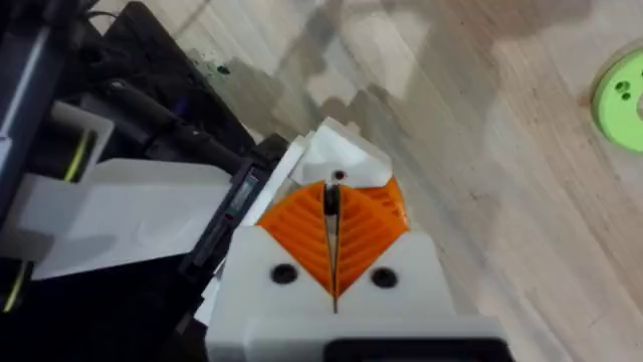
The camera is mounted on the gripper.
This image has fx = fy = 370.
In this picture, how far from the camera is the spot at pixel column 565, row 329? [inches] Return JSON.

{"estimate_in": 16.6}

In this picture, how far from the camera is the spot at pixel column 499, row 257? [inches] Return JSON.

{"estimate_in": 16.0}

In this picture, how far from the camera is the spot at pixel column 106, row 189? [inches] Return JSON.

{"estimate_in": 6.0}

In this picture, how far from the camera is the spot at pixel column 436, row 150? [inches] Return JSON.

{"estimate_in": 14.8}

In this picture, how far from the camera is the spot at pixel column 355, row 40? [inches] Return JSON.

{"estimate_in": 13.9}

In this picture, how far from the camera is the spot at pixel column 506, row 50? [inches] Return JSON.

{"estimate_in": 12.8}

